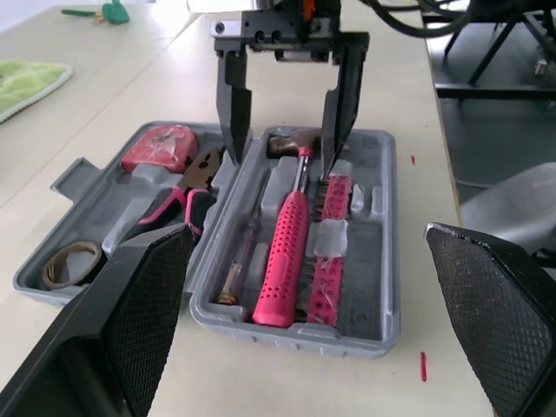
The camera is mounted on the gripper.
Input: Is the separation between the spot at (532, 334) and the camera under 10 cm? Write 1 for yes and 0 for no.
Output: 1
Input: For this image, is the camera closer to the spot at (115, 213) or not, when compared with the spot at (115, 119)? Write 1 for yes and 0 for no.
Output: 1
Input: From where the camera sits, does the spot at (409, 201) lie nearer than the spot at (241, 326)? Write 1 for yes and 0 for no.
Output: 0
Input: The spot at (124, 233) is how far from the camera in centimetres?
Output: 24.8 cm
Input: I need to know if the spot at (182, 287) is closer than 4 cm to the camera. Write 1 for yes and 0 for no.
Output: 0
